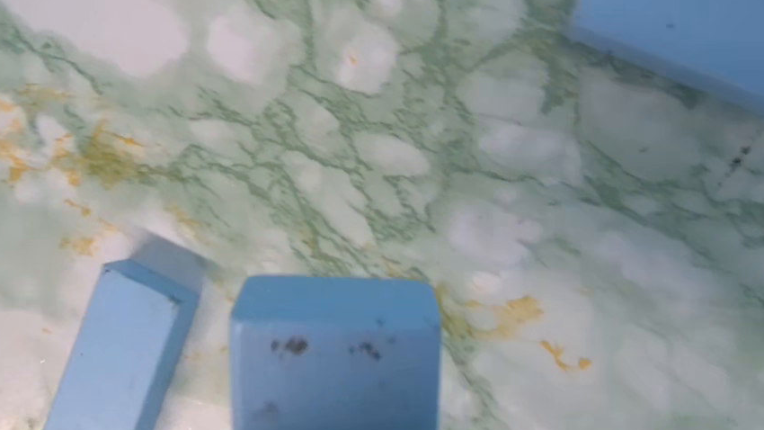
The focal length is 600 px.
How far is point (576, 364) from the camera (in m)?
0.170
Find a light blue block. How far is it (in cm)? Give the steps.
Pixel: (137, 321)
Edges: (68, 363), (163, 397)
Apparent size = sqrt((163 - 68)^2 + (397 - 363)^2) = 101 px
Physical size: about 3.0 cm
Depth = focal length * physical size / apparent size = 600 * 3.0 / 101 = 17.8 cm
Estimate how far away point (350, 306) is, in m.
0.082
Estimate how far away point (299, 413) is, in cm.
7.7
